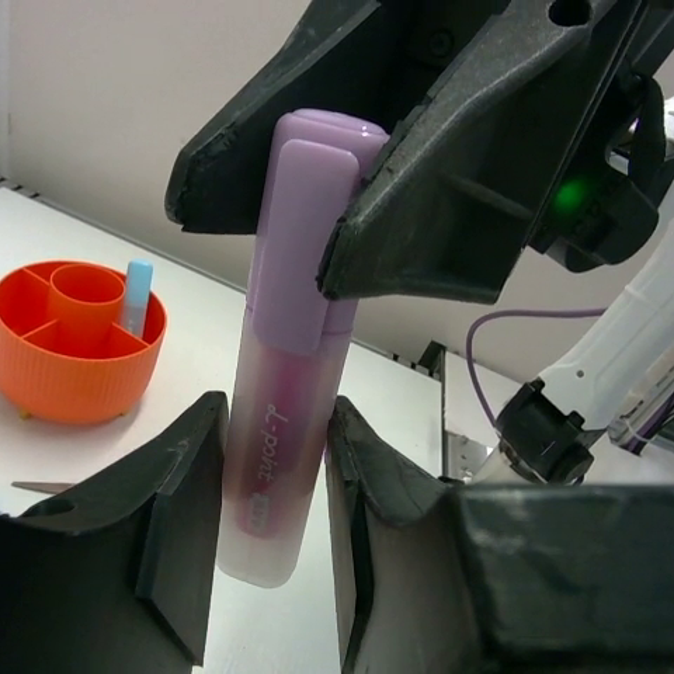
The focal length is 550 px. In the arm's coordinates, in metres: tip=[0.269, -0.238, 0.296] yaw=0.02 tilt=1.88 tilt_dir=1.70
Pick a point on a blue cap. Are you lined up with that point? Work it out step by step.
Blue cap: pixel (141, 270)
Going straight down, the gripper lands: below the image
Offset right in the image ≈ -0.094 m
Offset up in the image ≈ 0.359 m
Image right, in the arm's axes = (cos(yaw), sin(yaw)) = (cos(0.02), sin(0.02)) = (1.000, 0.020)
Image up, in the arm's axes = (-sin(yaw), cos(yaw)) = (-0.020, 1.000)
Move = offset right × image right + offset up × image up = -0.094 × (1.000, 0.020) + 0.359 × (-0.020, 1.000) = (-0.101, 0.357) m
Goal = tip + move = (0.269, -0.238) + (-0.101, 0.357) = (0.168, 0.119) m
Length of the move = √((-0.101)² + 0.357²) = 0.371 m
Lined up (within 0.02 m)? 0.371 ≥ 0.02, so no
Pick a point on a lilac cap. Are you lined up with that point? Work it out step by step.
Lilac cap: pixel (325, 150)
Going straight down, the gripper lands: below the image
Offset right in the image ≈ -0.012 m
Offset up in the image ≈ -0.022 m (as if seen from straight overhead; perspective puts the point's pixel above the landing spot)
Image right, in the arm's axes = (cos(yaw), sin(yaw)) = (cos(0.02), sin(0.02)) = (1.000, 0.020)
Image up, in the arm's axes = (-sin(yaw), cos(yaw)) = (-0.020, 1.000)
Move = offset right × image right + offset up × image up = -0.012 × (1.000, 0.020) + (-0.022) × (-0.020, 1.000) = (-0.012, -0.022) m
Goal = tip + move = (0.269, -0.238) + (-0.012, -0.022) = (0.257, -0.260) m
Length of the move = √((-0.012)² + (-0.022)²) = 0.025 m
Lined up (within 0.02 m)? 0.025 ≥ 0.02, so no
